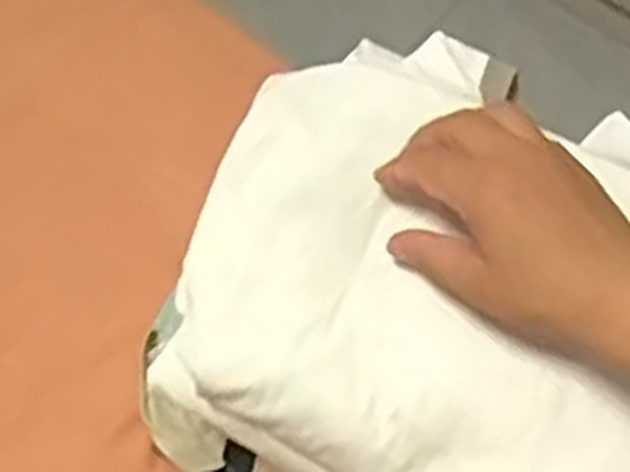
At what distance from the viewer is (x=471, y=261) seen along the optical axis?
1.631 feet

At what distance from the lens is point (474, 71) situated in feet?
1.945

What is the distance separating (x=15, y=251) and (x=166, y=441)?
0.655 feet

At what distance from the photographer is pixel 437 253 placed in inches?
20.15

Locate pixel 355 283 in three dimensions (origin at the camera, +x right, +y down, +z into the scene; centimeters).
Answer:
(2.0, 2.3, 54.5)

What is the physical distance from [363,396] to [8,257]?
395mm

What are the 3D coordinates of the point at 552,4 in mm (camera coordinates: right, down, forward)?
(363, -352, 1696)

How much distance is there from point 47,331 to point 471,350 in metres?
0.378

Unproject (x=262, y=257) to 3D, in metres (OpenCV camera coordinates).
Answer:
(-0.026, 0.011, 0.556)

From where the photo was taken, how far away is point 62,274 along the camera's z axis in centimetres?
82.5

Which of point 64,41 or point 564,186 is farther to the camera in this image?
point 64,41

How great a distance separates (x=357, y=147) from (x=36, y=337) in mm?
347

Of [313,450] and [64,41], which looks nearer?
[313,450]

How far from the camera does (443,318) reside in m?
0.535

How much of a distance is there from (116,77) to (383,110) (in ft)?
1.347

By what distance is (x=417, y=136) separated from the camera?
533 mm

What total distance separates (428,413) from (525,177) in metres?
0.132

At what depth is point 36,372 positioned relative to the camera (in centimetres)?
78.5

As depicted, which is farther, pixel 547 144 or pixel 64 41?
pixel 64 41

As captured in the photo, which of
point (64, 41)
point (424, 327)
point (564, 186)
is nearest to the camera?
point (564, 186)

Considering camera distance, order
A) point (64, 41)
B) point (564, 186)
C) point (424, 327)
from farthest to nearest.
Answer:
point (64, 41)
point (424, 327)
point (564, 186)

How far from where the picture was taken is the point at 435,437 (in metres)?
0.533

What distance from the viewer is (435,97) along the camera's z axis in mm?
547
